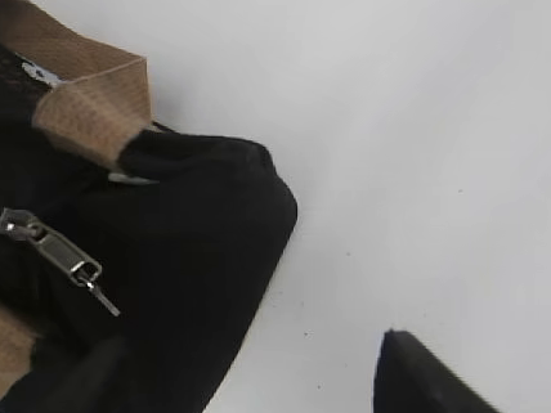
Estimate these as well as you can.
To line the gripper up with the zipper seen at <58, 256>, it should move 5.3 cm left and 0.2 cm up.
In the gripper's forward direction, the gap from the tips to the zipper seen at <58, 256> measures 5.7 cm.
